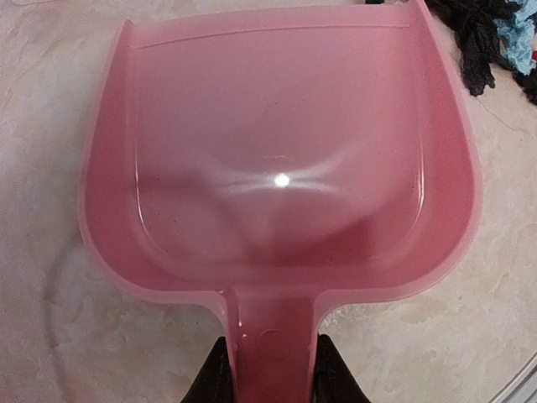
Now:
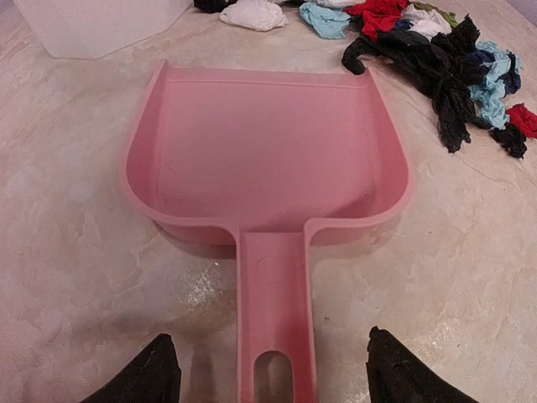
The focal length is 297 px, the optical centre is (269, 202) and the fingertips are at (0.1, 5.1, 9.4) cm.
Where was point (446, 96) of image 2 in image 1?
[472, 31]
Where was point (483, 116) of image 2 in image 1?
[509, 57]
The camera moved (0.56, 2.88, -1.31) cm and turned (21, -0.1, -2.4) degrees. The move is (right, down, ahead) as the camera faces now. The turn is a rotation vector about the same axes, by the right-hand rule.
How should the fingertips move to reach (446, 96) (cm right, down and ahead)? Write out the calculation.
In image 1: (472, 31)
Lens distortion: too large to triangulate
Depth by eye ~ 17.5 cm
Right of the camera ~ 12.6 cm
Down from the camera ~ -7.5 cm
From the fingertips = (right, down, depth) - fingertips = (12.6, -7.5, 17.5) - (0.1, 5.1, 9.4) = (12.5, -12.6, 8.1) cm
Between the fingers? no
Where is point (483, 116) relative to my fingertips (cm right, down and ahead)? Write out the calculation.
In image 1: (509, 57)
Lens distortion: too large to triangulate
Depth by eye ~ 17.5 cm
Right of the camera ~ 16.0 cm
Down from the camera ~ -6.4 cm
From the fingertips = (right, down, depth) - fingertips = (16.0, -6.4, 17.5) - (0.1, 5.1, 9.4) = (15.9, -11.5, 8.1) cm
Between the fingers? no
